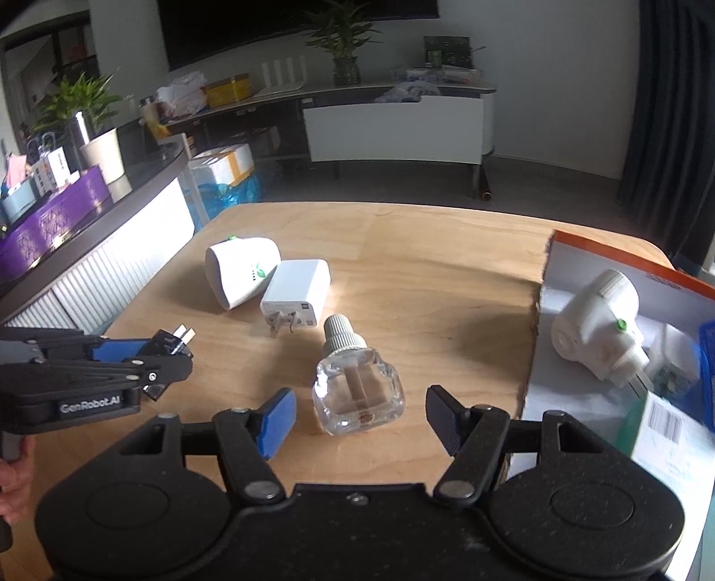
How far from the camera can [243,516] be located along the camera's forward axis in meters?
0.05

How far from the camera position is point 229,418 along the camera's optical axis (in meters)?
0.09

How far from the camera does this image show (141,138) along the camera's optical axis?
56.0 centimetres

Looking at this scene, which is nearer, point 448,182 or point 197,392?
point 197,392

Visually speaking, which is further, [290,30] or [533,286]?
[290,30]

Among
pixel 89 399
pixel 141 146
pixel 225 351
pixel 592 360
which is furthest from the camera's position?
pixel 141 146

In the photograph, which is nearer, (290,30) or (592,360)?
(592,360)

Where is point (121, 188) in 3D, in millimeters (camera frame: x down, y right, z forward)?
(-219, -414, 445)

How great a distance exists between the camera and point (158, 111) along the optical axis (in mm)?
1203

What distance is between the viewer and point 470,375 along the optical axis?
0.647 ft

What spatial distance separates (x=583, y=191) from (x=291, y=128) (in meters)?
1.37

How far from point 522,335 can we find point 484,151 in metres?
1.01

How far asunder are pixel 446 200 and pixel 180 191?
89.7 centimetres

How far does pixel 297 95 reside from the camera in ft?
3.42

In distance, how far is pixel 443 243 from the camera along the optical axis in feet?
0.99

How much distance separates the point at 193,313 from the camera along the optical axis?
0.27 meters

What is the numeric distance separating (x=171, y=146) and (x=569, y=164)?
5.106ft

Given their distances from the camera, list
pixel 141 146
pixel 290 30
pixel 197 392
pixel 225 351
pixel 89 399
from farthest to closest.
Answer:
pixel 290 30
pixel 141 146
pixel 225 351
pixel 197 392
pixel 89 399

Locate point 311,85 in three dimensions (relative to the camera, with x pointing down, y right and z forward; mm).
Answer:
(-974, -202, 1174)

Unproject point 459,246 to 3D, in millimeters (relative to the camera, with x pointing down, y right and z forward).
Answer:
(-63, 92, 297)

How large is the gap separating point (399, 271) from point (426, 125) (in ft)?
2.84

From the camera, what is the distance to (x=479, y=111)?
0.84 m

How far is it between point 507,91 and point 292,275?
1.40m
